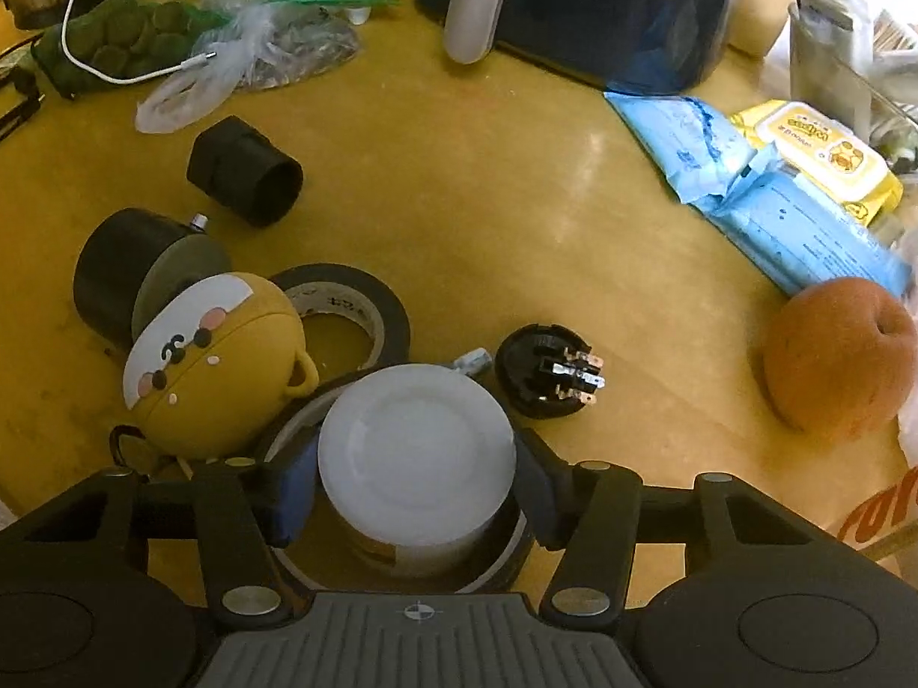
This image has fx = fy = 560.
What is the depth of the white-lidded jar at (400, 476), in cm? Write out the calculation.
True span: about 5.1 cm
Edge pixels: (336, 510), (508, 420)
Span in pixels = sqrt((508 - 336)^2 + (510 - 420)^2) = 194 px
Depth = focal length * true span / span in pixels = 560 * 5.1 / 194 = 14.7 cm
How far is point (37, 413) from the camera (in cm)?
20.7
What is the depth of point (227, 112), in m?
0.338
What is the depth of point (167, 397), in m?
0.166
